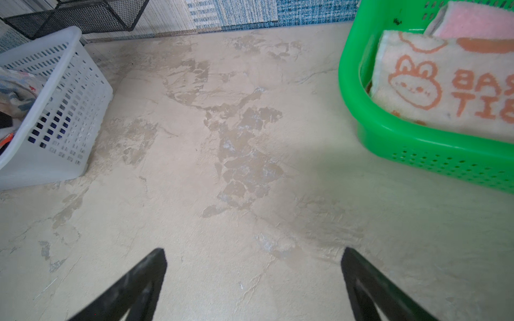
Q1. Where would the orange cartoon towel @ (443,83) land, bottom or top, once the image is given a quarter-turn clockwise?
[A] top
[B] bottom
A1. B

Q2. Of the two upright gridlines in a rule-of-thirds overlay, which one, left or right, is more distant from the white perforated plastic basket @ (45,155)?
[A] left
[B] right
A2. B

Q3. With the camera turning rightward, would whatever is at the centre of the current view leave the shot later or earlier than the pink towel @ (463,19)?
[A] earlier
[B] later
A3. A

